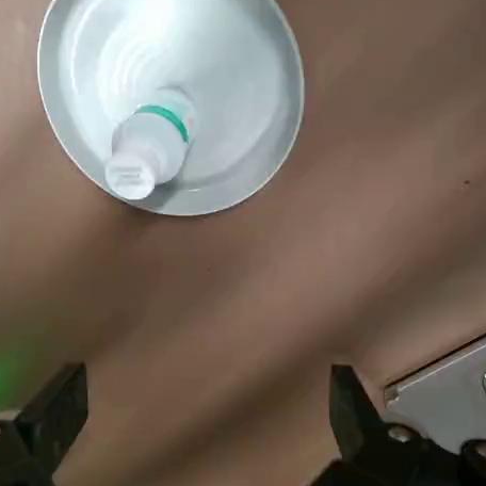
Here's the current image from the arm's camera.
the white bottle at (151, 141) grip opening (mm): 43
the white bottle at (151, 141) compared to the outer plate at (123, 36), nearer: white bottle
